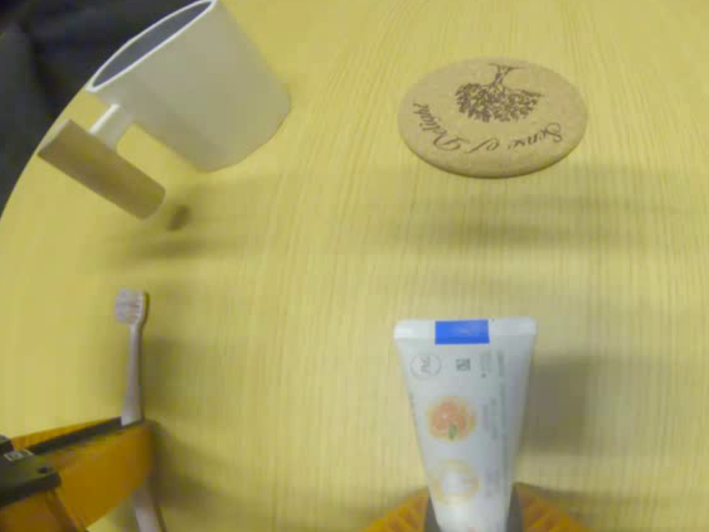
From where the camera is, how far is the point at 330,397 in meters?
0.152

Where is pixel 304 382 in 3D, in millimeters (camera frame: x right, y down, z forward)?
(-21, 51, 159)

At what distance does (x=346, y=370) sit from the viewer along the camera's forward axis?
0.507ft

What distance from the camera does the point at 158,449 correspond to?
0.570 feet

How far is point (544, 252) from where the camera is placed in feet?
0.483

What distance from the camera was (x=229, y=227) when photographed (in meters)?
0.206

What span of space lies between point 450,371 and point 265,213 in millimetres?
133

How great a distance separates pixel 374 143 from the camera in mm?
198

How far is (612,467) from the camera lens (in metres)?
0.106

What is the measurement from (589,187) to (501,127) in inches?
2.01

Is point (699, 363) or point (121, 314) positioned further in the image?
point (121, 314)

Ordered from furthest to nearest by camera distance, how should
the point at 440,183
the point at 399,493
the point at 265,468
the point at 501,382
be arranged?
1. the point at 440,183
2. the point at 265,468
3. the point at 399,493
4. the point at 501,382

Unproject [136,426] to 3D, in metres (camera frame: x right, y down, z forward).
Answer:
(-0.113, 0.078, 0.171)

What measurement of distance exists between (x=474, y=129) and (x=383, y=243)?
0.245 feet

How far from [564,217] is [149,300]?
20.8 centimetres

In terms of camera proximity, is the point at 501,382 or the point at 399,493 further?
the point at 399,493

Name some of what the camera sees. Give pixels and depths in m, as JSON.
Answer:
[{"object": "toothpaste", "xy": [465, 426], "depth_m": 0.101}, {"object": "coaster", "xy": [491, 119], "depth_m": 0.179}]

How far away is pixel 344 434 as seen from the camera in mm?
145
